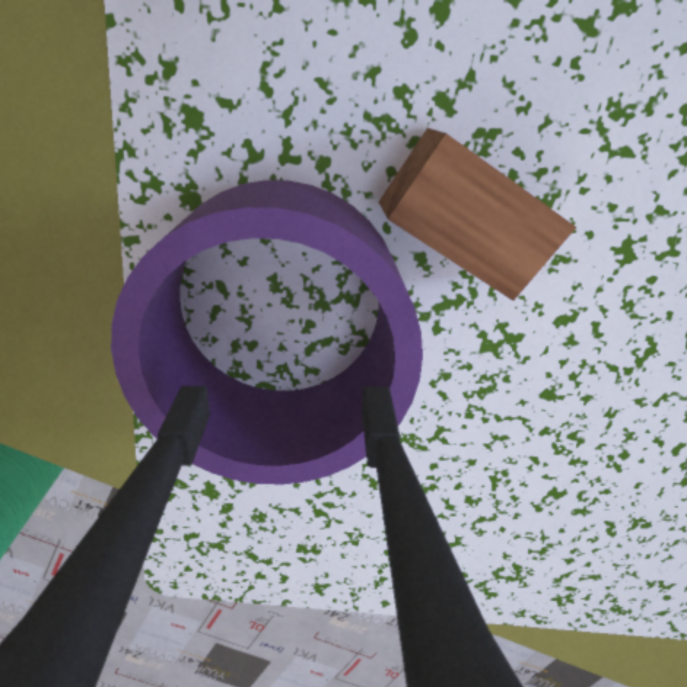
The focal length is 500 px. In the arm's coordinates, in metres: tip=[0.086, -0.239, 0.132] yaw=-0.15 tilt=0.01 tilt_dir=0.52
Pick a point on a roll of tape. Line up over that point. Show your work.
Roll of tape: pixel (241, 410)
Going straight down, the gripper lands at: (297, 300)
Gap right in the image ≈ -0.021 m
Gap up in the image ≈ -0.037 m
Image right, in the arm's axes = (cos(yaw), sin(yaw)) = (cos(-0.15), sin(-0.15)) = (0.989, -0.149)
Image up, in the arm's axes = (-sin(yaw), cos(yaw)) = (0.149, 0.989)
Move = gap right × image right + gap up × image up = -0.021 × (0.989, -0.149) + (-0.037) × (0.149, 0.989) = (-0.026, -0.033) m
Goal = tip + move = (0.086, -0.239) + (-0.026, -0.033) = (0.060, -0.272) m
Length of the move = √((-0.026)² + (-0.033)²) = 0.042 m
Lined up to begin with (within 0.02 m)? 0.042 ≥ 0.02, so no
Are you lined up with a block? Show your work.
Block: pixel (473, 213)
Going straight down, the gripper lands at: (297, 300)
Gap right in the image ≈ 0.054 m
Gap up in the image ≈ 0.038 m
Image right, in the arm's axes = (cos(yaw), sin(yaw)) = (cos(-0.15), sin(-0.15)) = (0.989, -0.149)
Image up, in the arm's axes = (-sin(yaw), cos(yaw)) = (0.149, 0.989)
Move = gap right × image right + gap up × image up = 0.054 × (0.989, -0.149) + 0.038 × (0.149, 0.989) = (0.059, 0.030) m
Goal = tip + move = (0.086, -0.239) + (0.059, 0.030) = (0.145, -0.209) m
Length of the move = √(0.059² + 0.030²) = 0.066 m
Lined up (within 0.02 m)? 0.066 ≥ 0.02, so no
